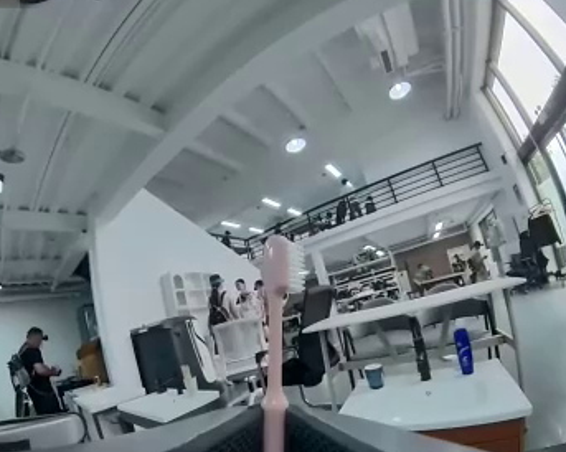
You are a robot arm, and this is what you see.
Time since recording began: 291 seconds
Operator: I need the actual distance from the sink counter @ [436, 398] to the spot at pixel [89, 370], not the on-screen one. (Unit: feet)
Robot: 12.6
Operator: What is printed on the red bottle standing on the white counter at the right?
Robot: The bottle is blue, not red.
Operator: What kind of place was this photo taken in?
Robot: It is a large, high-ceilinged indoor space with a railed upper level.
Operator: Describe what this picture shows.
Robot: A pink toothbrush is held upright in front of the camera, with white counters, chairs and several people in a large room behind it.
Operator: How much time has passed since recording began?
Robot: 291 seconds
